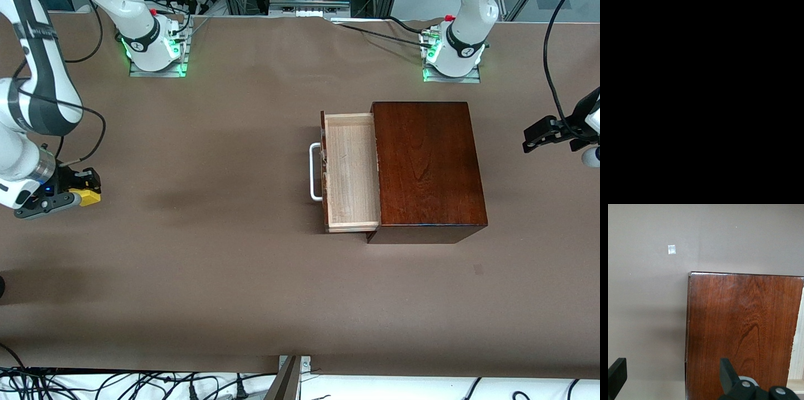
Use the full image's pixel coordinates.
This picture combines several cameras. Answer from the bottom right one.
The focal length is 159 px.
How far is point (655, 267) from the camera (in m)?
0.545
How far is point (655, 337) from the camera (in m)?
0.588
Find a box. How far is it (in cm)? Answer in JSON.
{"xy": [743, 334], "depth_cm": 37.1}
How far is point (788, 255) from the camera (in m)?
0.546
